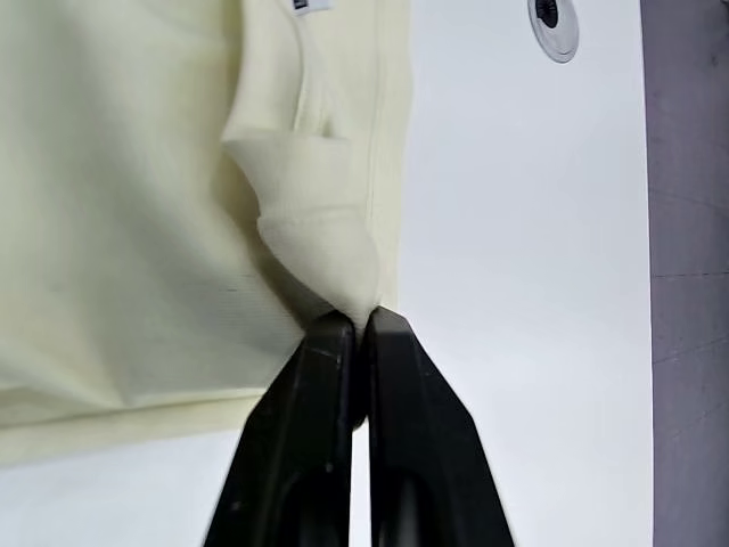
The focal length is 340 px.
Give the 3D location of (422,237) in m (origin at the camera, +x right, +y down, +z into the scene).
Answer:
(0.032, -0.030, 0.186)

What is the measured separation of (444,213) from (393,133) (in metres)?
0.052

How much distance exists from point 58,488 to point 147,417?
0.104 feet

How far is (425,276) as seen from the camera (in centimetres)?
18.7

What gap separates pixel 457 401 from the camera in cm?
6.5

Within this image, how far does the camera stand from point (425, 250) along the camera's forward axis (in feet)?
0.614

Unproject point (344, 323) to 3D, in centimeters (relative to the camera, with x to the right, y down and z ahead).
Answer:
(-0.4, 0.7, 7.8)

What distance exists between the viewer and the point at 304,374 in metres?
0.066

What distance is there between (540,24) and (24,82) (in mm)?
298

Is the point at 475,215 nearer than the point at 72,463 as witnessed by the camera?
No

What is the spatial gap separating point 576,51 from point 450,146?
0.556ft

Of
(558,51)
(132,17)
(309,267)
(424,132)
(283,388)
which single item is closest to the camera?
(283,388)

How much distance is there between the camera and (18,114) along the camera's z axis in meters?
0.105

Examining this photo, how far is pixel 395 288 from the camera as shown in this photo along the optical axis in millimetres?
175

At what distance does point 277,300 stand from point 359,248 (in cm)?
2.9

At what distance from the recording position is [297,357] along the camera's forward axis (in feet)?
0.230

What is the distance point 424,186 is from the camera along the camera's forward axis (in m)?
0.187

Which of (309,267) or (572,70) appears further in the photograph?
(572,70)

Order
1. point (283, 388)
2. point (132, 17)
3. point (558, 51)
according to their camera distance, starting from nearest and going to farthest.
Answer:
point (283, 388) < point (132, 17) < point (558, 51)

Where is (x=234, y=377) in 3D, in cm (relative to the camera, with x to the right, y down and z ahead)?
(-4.0, 2.7, 10.8)

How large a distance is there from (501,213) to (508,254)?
0.027m

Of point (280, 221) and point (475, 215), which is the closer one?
point (280, 221)

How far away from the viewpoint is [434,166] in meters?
0.191
